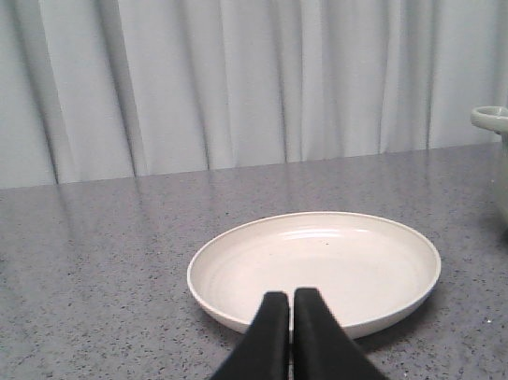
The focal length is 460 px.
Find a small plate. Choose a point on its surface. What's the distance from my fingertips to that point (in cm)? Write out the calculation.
Where the fingertips would meet: pixel (289, 322), depth ≈ 12.0 cm
Small plate: pixel (372, 268), depth ≈ 38.9 cm
Forward = object depth − fingertip depth = 38.9 − 12.0 = 26.9 cm
Right of the fingertips ≈ 7.0 cm
Down from the fingertips ≈ 2.2 cm
Straight-line distance = √(forward² + right² + down²) = √(26.9² + 7.0² + 2.2²) = 27.9 cm
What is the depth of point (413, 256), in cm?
38.1
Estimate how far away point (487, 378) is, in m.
0.270
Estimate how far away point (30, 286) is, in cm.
42.7
